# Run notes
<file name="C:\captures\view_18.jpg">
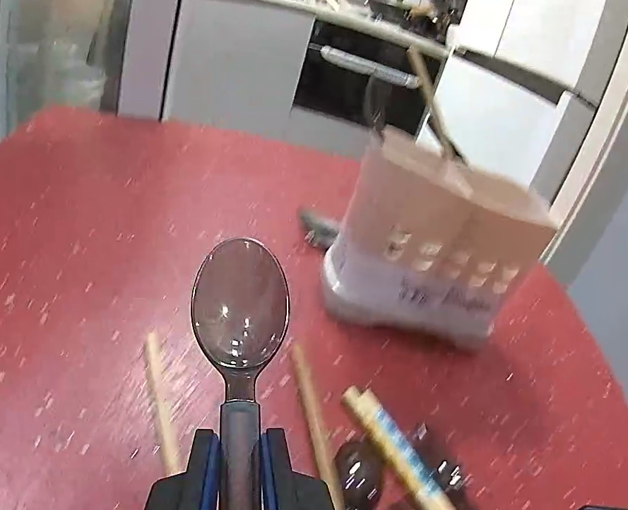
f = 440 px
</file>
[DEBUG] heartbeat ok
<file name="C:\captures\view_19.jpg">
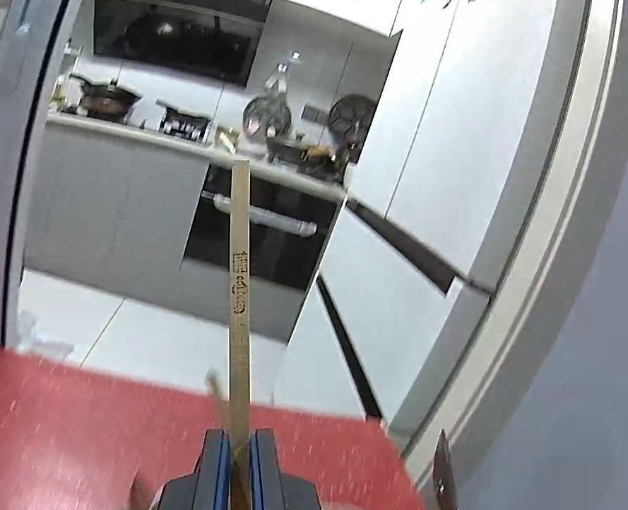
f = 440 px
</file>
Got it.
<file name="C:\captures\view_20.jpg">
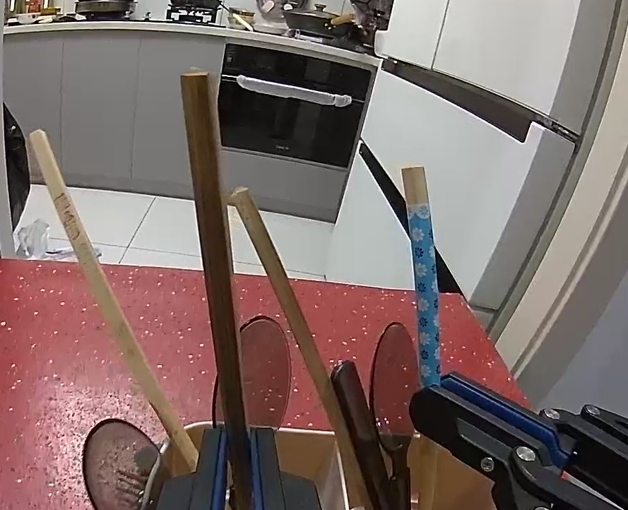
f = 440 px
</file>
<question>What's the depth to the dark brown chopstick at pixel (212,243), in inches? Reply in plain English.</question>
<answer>That's 3.6 inches.</answer>
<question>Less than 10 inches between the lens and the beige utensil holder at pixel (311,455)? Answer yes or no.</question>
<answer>Yes</answer>
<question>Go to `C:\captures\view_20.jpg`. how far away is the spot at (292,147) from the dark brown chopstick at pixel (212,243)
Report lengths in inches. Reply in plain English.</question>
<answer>About 70.9 inches, straight-line.</answer>
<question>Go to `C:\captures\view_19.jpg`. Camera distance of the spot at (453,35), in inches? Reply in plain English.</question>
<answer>Estimated at 35.8 inches.</answer>
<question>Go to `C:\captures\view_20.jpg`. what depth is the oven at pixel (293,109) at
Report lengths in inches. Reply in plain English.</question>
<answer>Maybe 68.7 inches.</answer>
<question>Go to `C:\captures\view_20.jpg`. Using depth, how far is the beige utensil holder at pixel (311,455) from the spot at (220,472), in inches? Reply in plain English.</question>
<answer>Roughly 3.7 inches in a straight line.</answer>
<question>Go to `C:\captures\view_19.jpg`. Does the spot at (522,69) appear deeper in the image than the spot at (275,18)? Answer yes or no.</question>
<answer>No</answer>
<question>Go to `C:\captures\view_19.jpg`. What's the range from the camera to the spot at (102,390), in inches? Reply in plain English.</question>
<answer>It's about 18.7 inches away.</answer>
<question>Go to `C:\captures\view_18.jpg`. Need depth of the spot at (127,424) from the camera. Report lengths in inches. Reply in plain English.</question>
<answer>That's 8.0 inches.</answer>
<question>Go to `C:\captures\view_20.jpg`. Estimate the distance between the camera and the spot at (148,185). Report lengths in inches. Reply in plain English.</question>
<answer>72.7 inches.</answer>
